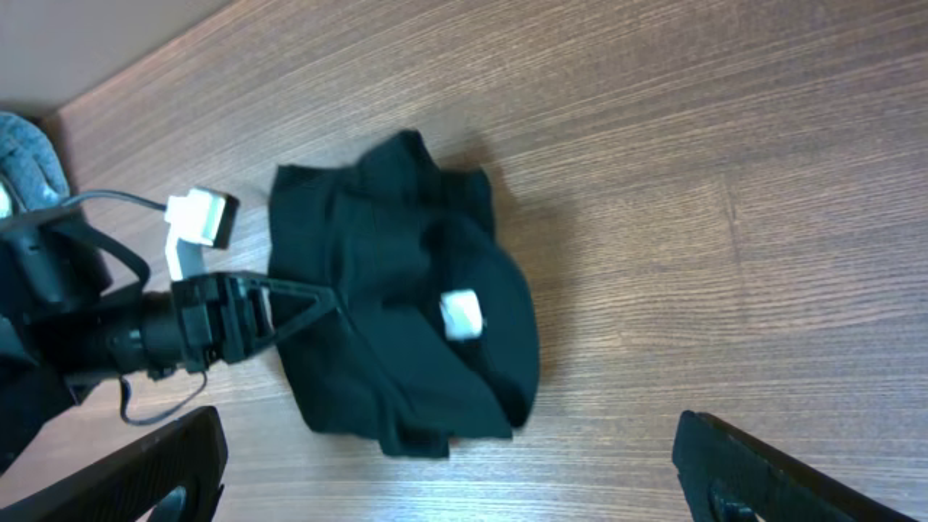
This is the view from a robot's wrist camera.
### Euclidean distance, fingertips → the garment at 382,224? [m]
Roughly 0.182 meters

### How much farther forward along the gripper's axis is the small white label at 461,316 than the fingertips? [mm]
Roughly 174 millimeters

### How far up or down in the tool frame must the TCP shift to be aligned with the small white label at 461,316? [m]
0.079 meters down

